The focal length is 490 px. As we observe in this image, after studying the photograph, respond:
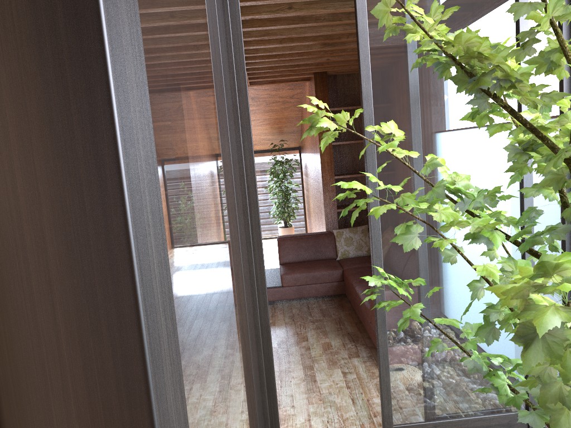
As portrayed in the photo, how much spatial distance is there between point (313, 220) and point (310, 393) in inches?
168

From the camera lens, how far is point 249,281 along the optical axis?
220 centimetres

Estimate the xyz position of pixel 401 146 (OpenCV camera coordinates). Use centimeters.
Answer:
(49, -32, 225)

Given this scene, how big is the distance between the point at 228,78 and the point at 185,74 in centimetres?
127

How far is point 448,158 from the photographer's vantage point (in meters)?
2.27

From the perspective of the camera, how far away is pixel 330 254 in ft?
17.3

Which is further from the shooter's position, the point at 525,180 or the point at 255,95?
the point at 255,95

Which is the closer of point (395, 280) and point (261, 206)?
point (395, 280)

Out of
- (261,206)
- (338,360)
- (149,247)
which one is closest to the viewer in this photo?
(149,247)

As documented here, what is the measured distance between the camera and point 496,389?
1404 millimetres

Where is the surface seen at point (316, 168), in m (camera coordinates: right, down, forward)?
(0.28, -0.60, 6.08)

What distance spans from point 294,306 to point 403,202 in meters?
3.59

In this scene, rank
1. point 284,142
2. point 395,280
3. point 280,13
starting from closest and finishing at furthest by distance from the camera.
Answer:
point 395,280, point 280,13, point 284,142

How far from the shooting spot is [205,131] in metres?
1.06

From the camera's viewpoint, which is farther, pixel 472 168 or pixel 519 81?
pixel 472 168

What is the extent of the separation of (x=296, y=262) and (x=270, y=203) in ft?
11.4

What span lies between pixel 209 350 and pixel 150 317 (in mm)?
666

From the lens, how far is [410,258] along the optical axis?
2.32 m

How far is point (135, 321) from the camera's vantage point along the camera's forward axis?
0.19 m

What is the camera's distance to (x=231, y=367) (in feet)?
3.77

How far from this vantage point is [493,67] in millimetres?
1243

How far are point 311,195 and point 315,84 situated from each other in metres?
1.99

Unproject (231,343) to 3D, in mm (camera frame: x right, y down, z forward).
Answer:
(-150, 307, 1198)
